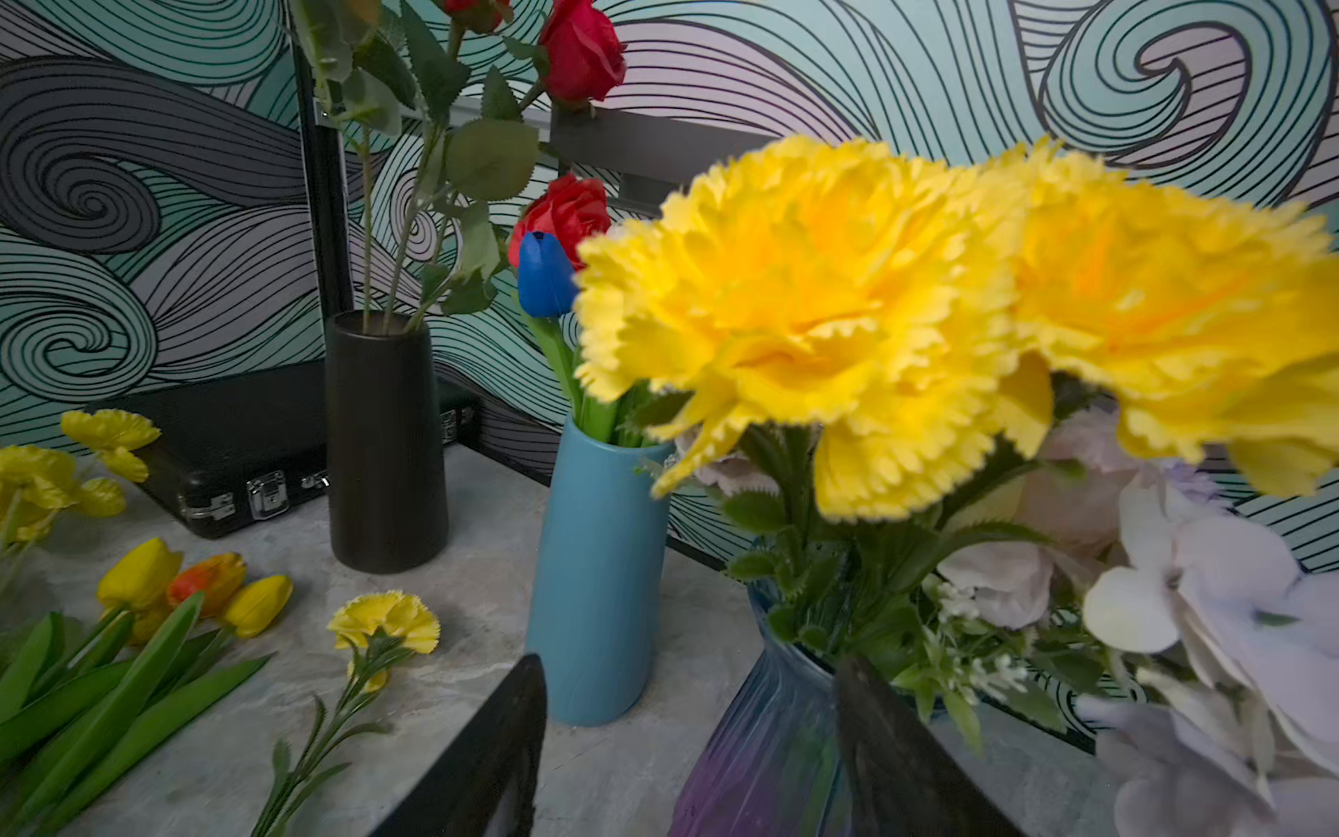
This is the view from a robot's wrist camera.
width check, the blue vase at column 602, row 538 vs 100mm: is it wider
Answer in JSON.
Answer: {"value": false}
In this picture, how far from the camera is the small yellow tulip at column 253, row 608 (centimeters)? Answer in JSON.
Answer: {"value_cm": 35.3}
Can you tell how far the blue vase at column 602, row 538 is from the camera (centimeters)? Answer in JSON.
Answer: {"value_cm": 29.9}
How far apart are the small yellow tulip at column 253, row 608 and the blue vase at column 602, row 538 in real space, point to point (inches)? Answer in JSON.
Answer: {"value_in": 11.2}
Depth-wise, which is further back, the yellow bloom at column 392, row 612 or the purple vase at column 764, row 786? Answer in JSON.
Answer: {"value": "yellow bloom"}
